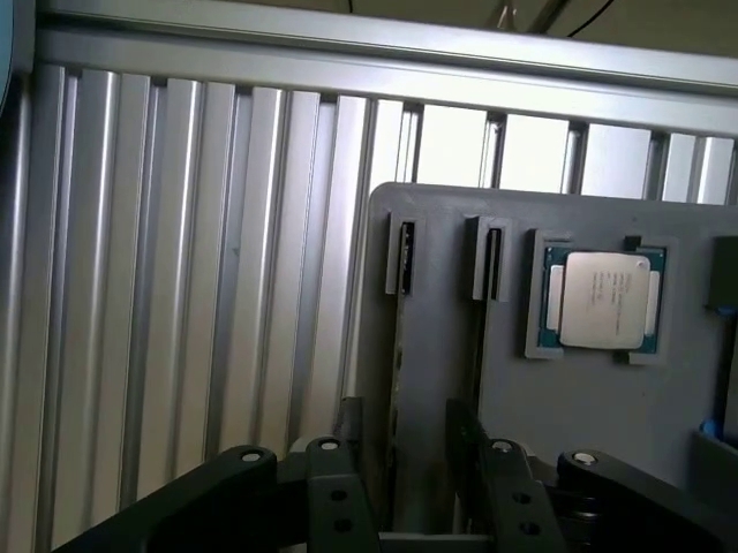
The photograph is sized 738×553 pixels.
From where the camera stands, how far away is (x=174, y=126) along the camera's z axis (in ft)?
0.70

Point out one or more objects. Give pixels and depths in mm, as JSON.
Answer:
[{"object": "ram", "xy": [401, 256], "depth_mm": 182}, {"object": "grey holder", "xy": [647, 403], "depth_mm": 214}, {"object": "CPU", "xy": [603, 300], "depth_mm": 197}]

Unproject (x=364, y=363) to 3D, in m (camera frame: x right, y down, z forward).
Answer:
(-0.001, 0.039, 0.217)

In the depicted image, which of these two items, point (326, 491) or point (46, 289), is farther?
point (46, 289)

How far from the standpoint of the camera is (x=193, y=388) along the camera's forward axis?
219mm

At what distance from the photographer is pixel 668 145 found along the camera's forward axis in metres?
0.22

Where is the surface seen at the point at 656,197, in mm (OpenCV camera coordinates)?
(141, -41, 219)

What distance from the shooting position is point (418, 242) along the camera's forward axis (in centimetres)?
18.9

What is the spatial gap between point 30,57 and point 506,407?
0.26 metres

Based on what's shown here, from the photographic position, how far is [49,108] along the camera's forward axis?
21.2cm

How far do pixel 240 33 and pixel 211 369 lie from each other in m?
0.16

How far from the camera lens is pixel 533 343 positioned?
7.96 inches

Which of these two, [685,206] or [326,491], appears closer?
[326,491]

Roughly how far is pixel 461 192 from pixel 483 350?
0.07m

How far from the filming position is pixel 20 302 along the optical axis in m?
0.22

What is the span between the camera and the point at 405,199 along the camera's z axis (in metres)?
0.21

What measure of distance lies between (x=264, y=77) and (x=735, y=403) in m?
0.26
